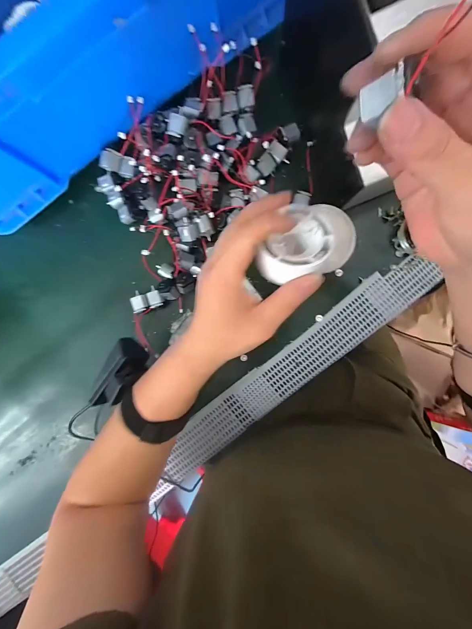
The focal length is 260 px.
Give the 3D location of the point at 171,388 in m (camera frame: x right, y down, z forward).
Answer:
(-0.053, 0.062, 0.213)

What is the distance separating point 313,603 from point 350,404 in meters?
0.203

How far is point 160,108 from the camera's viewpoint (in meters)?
0.273

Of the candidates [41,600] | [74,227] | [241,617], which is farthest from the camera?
[74,227]

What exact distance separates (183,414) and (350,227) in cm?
23.4

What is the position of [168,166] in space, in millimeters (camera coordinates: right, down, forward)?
(-69, -153, 268)

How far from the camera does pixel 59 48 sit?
18.1 cm

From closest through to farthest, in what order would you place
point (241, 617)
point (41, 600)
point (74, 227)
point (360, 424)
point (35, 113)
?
point (241, 617), point (41, 600), point (35, 113), point (360, 424), point (74, 227)

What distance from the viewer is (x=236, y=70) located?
0.900 feet

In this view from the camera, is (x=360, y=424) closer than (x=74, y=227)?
Yes

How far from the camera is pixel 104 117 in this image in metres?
0.254

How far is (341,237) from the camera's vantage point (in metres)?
0.243

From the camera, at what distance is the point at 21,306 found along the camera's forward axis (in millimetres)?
337

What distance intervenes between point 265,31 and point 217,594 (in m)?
0.452

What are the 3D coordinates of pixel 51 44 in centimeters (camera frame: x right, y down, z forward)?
(-12.5, -18.3, 17.7)

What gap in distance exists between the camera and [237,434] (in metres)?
0.320

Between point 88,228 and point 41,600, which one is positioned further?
point 88,228

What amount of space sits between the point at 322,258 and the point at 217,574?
20.3 cm

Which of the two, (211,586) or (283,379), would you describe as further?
(283,379)

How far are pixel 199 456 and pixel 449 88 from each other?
0.379 metres

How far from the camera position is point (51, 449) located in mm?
341

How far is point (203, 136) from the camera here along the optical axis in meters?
0.288

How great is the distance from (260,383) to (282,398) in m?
0.033
